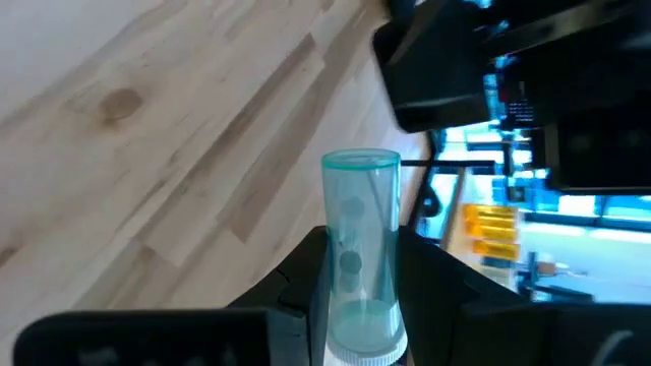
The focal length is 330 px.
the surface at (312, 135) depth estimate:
0.385 m
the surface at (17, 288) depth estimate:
0.175 m
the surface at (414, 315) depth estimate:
0.081 m
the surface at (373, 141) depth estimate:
0.516 m
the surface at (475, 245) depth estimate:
0.442 m
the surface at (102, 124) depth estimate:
0.204 m
